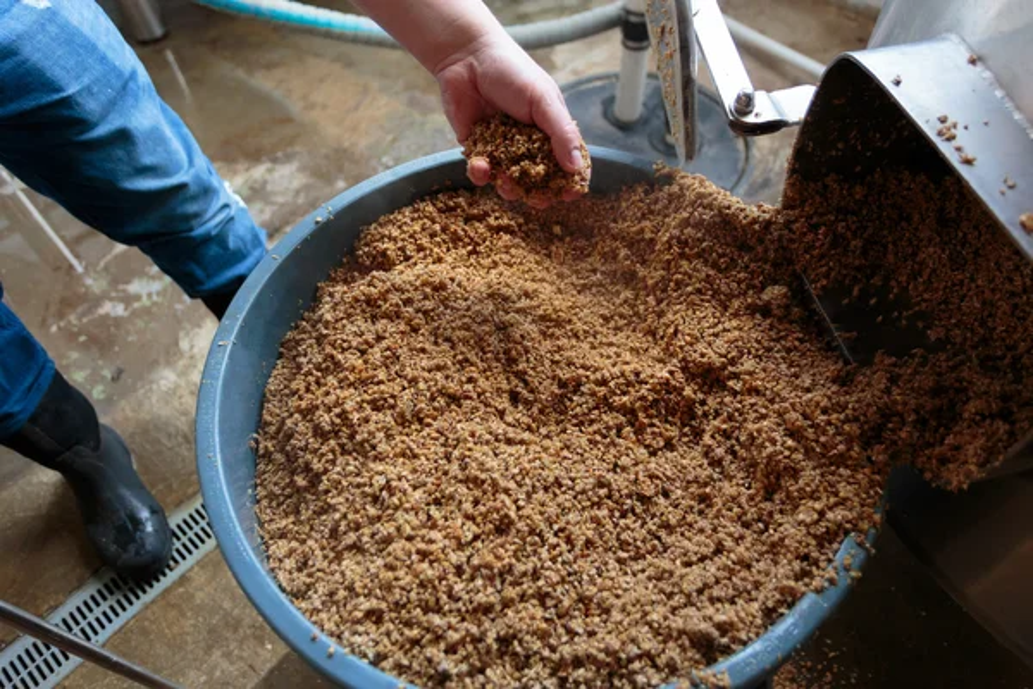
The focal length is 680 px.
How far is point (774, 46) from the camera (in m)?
1.733
